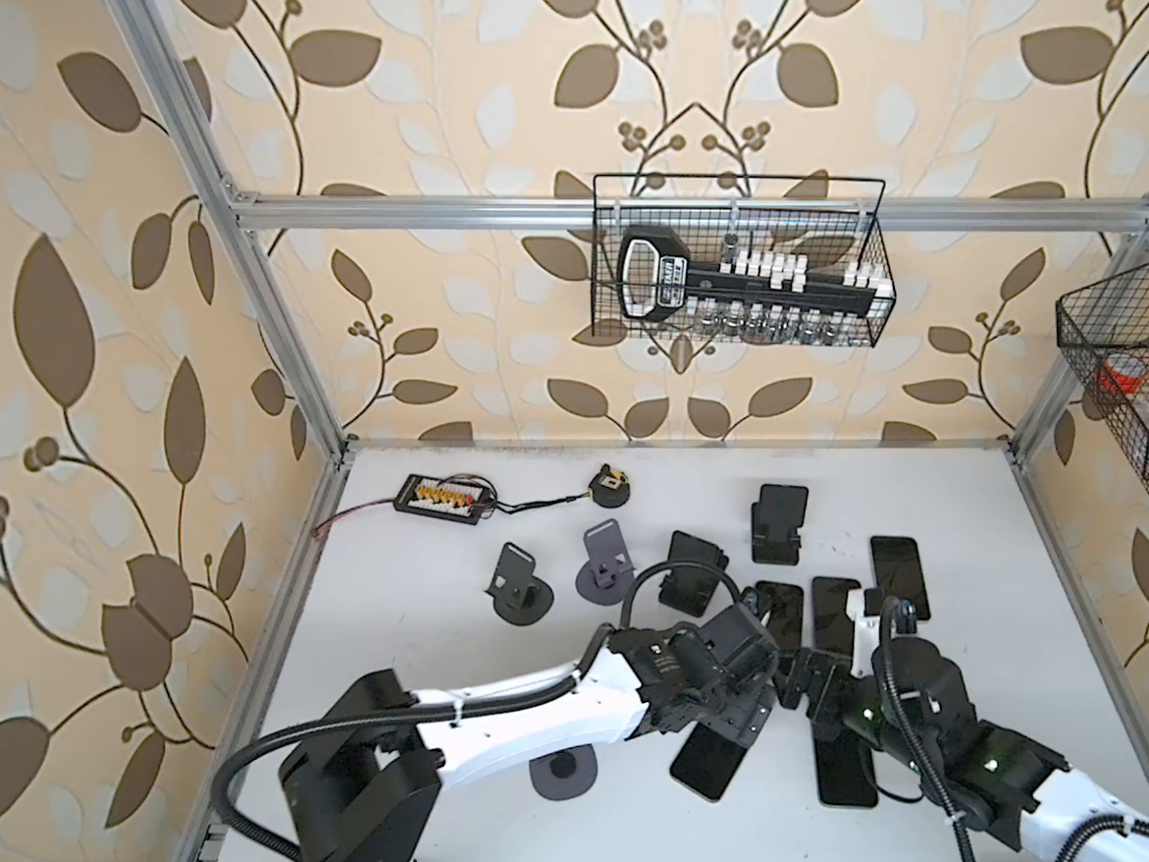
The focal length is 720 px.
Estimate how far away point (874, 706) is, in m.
0.678
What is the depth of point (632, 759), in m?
0.891
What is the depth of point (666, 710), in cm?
58.1
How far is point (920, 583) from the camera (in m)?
1.042
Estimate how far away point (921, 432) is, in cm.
124.7
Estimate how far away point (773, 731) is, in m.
0.914
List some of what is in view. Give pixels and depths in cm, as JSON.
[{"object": "red cap bottle in basket", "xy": [1123, 371], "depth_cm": 89.5}, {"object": "black yellow round connector", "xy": [605, 478], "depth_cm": 114.4}]
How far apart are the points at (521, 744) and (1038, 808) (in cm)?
38.9
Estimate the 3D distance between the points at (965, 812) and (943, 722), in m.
0.071
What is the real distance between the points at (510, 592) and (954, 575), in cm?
64.1
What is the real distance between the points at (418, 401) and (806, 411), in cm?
65.1
